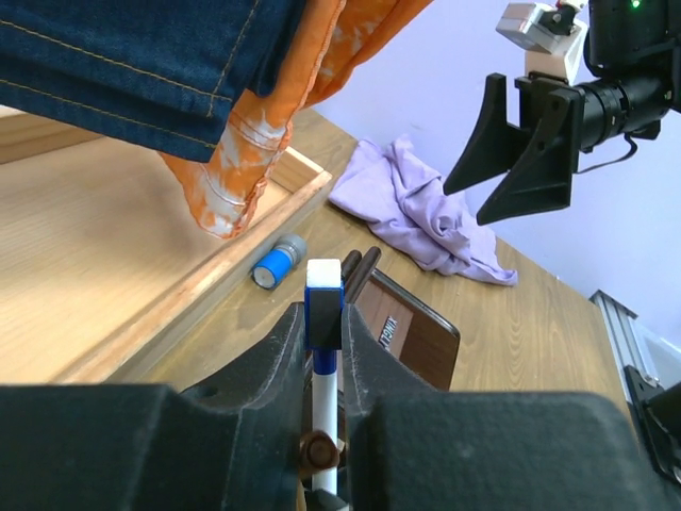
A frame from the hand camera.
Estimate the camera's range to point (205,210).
328 mm
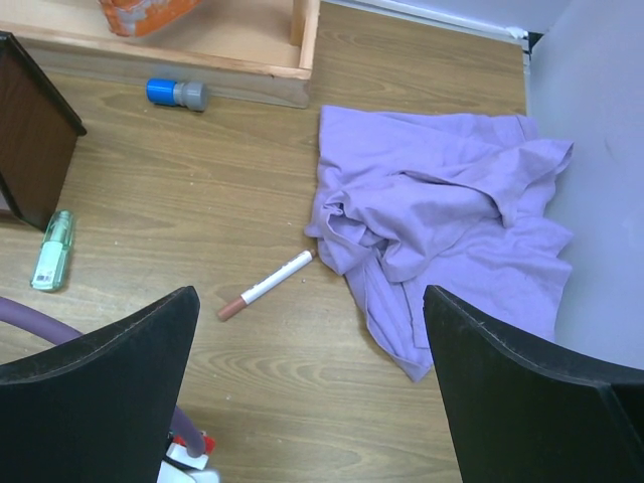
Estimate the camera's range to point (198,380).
387 mm
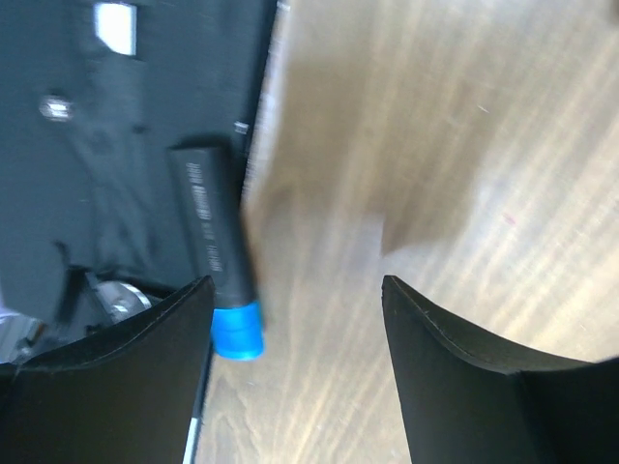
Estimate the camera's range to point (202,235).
158 mm
